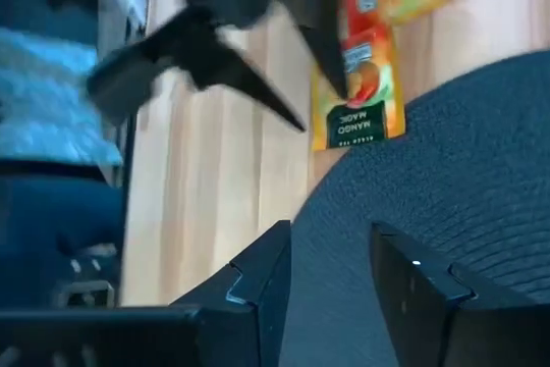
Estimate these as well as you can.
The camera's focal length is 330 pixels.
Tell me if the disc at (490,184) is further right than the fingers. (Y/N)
Y
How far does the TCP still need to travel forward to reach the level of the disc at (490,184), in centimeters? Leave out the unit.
6.4
